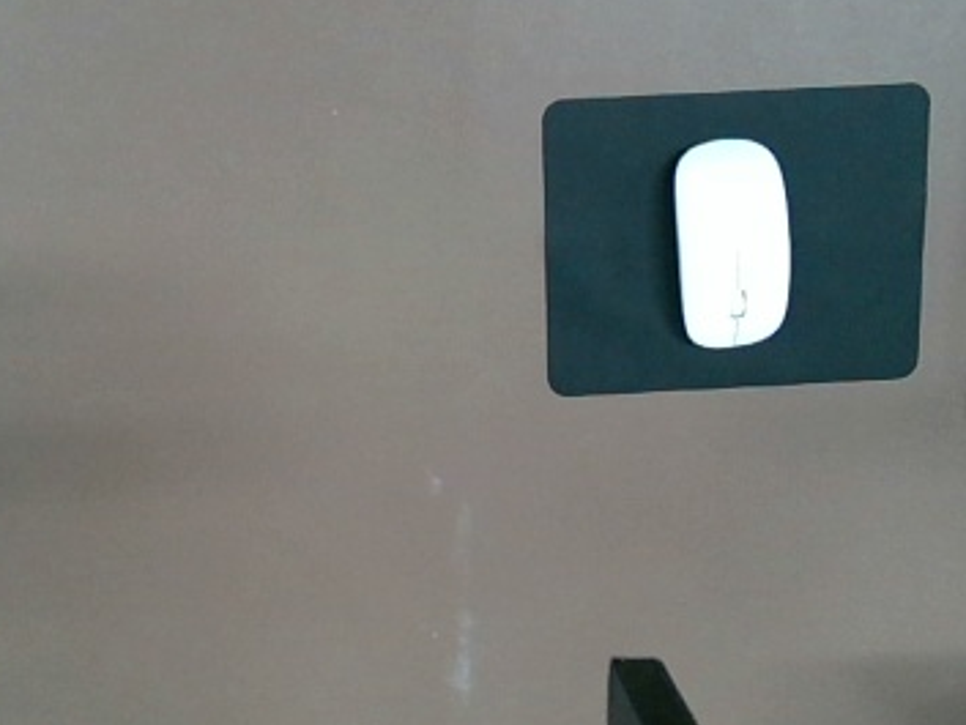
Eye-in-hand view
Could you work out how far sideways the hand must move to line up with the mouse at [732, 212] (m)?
Right by 0.200 m

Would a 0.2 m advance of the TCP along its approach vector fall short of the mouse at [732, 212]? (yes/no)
Yes

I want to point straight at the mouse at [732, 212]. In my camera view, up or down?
Up

